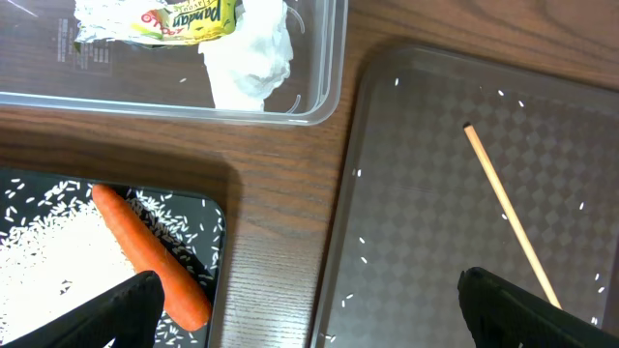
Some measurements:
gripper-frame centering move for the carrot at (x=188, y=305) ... left 10cm / down 13cm
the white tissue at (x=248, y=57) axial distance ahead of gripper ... 19cm
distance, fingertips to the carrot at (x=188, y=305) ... 19cm
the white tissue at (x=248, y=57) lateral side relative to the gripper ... left
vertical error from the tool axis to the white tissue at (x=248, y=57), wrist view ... up 5cm
